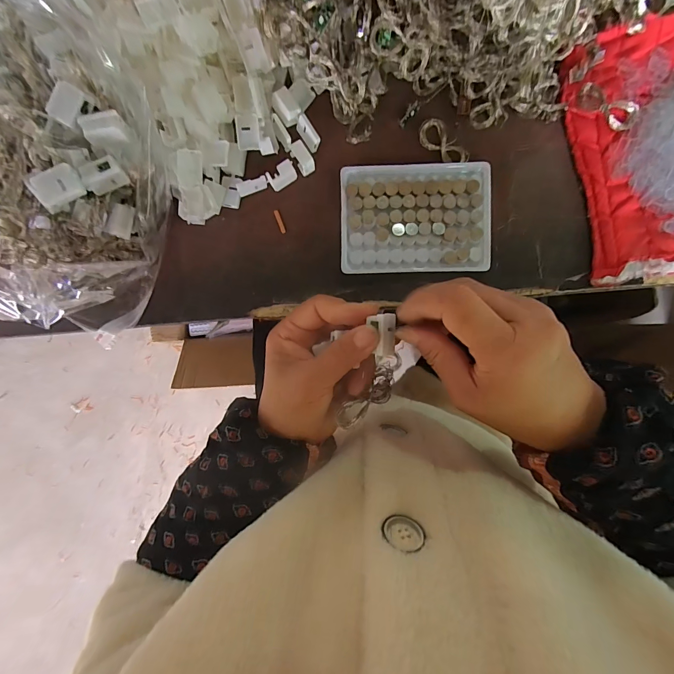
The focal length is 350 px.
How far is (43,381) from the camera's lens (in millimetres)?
1109

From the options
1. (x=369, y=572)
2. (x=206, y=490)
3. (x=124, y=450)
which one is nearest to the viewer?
(x=369, y=572)

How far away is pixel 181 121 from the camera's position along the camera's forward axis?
29.0cm

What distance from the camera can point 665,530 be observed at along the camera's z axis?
0.201 metres

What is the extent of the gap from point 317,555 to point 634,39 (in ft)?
1.534

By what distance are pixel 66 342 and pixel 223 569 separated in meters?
1.205

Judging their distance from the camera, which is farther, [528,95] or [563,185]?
[563,185]

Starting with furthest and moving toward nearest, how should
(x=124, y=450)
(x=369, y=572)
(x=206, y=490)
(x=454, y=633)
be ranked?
(x=124, y=450)
(x=206, y=490)
(x=369, y=572)
(x=454, y=633)

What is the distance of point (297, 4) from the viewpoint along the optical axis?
243 millimetres

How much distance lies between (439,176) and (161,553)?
0.394 m

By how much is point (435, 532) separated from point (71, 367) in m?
1.269

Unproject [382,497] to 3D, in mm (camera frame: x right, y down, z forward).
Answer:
(29, 101, 221)

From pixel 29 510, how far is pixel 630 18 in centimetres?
169.1

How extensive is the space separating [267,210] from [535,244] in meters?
0.246

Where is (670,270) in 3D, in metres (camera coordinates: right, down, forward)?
(0.288, -0.057, 0.302)

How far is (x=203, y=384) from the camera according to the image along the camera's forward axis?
84.4cm

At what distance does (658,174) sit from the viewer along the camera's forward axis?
11.71 inches

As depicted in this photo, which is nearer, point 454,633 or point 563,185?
point 454,633

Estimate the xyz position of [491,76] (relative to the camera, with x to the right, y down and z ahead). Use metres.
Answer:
(0.123, -0.207, 0.278)

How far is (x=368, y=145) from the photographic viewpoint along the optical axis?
12.54 inches

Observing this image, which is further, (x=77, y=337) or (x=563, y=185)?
(x=77, y=337)

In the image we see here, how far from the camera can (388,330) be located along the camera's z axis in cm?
22.8

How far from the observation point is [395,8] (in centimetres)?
24.4
